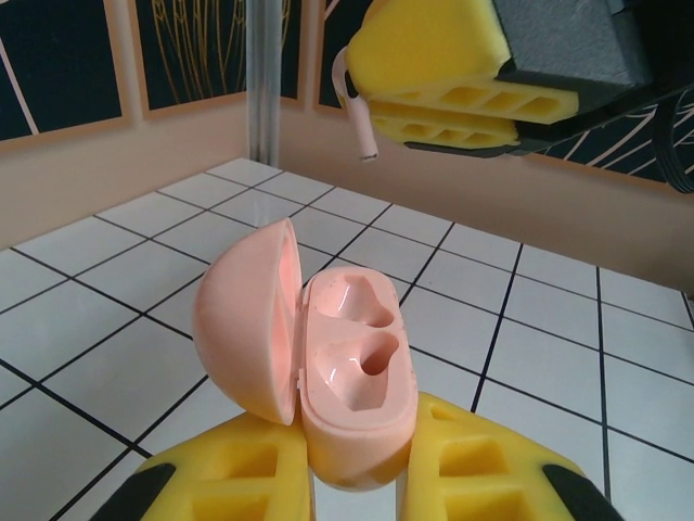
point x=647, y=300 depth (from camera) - 51.8 cm
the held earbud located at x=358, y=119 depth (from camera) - 11.8 cm
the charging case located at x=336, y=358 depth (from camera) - 8.2 cm
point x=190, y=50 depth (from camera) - 60.3 cm
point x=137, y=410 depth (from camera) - 31.1 cm
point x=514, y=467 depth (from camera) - 6.2 cm
